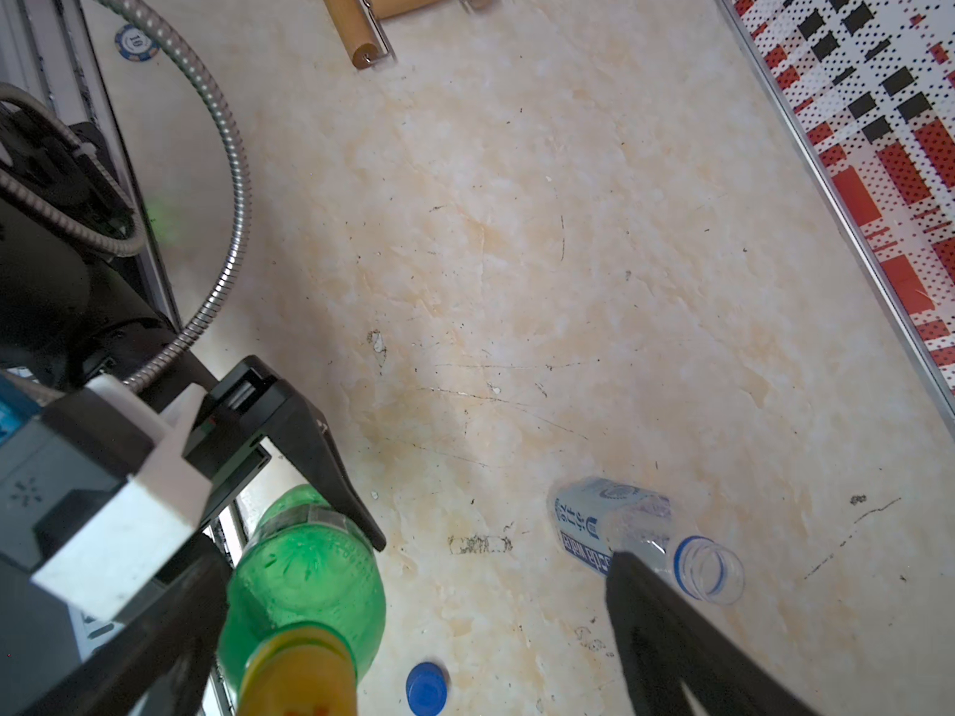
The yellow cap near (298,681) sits 3.5 cm from the gripper's fingertips.
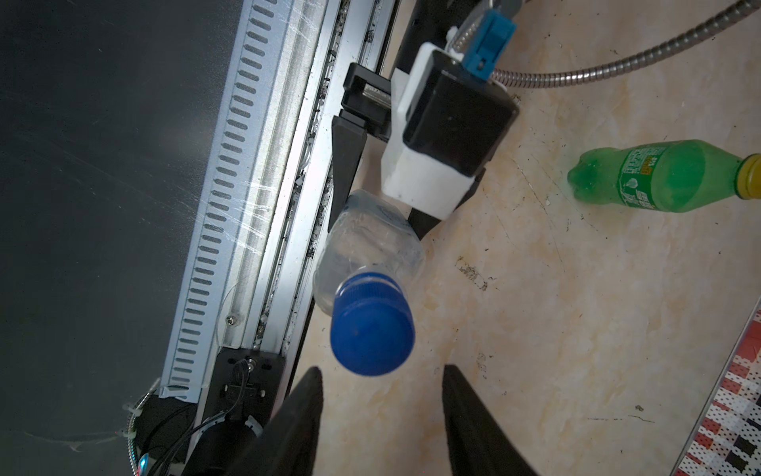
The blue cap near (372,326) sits 2.0 cm from the gripper's fingertips.
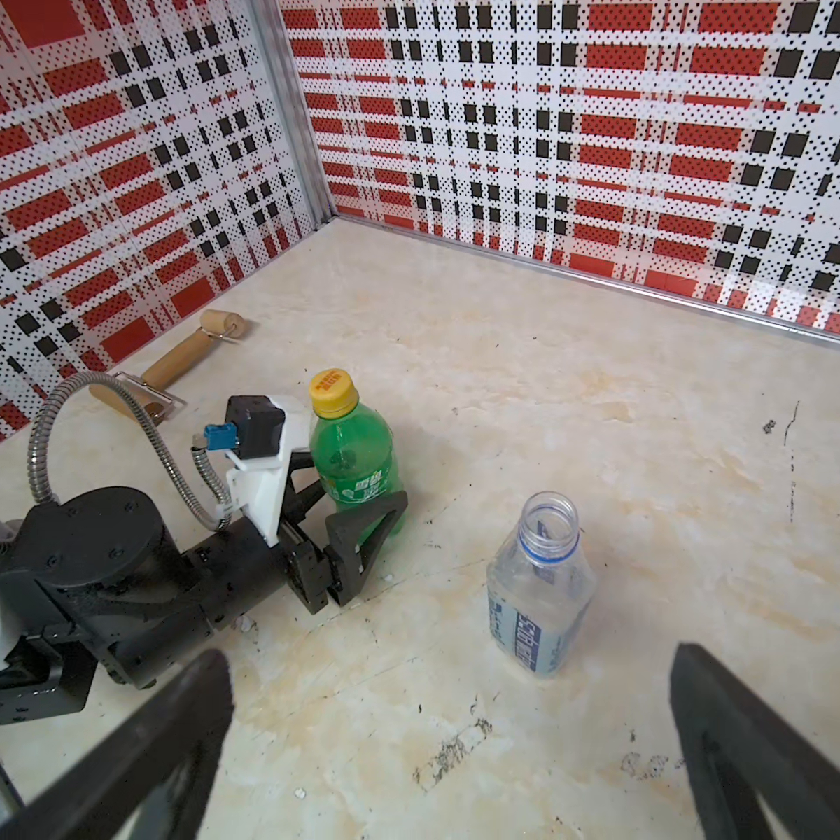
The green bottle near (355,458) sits 26.0 cm from the gripper's fingertips.
